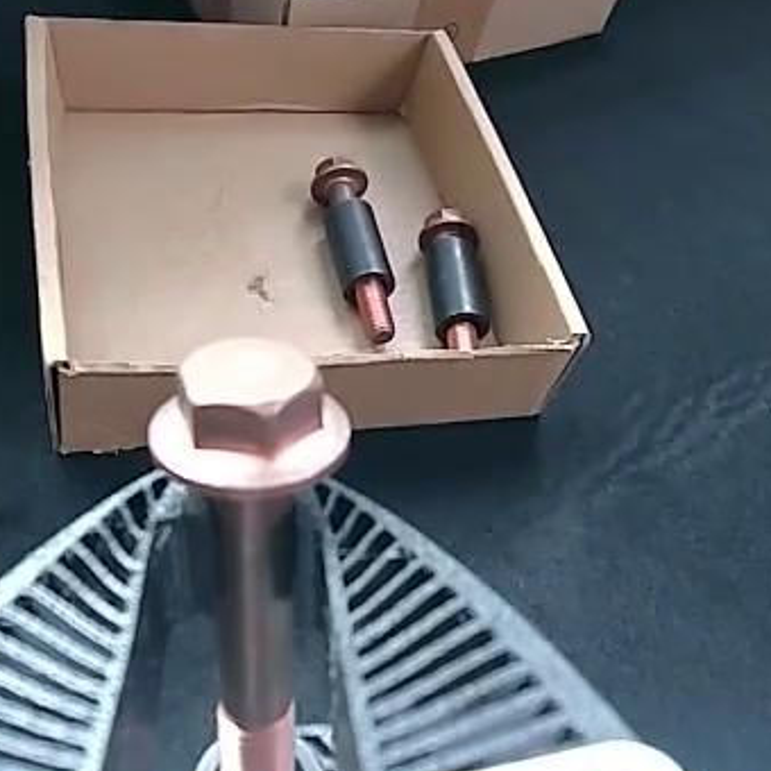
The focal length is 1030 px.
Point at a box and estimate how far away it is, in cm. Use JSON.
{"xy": [178, 134], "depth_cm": 38.1}
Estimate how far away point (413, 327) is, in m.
0.342
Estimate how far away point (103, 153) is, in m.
0.367
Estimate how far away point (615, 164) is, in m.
0.451
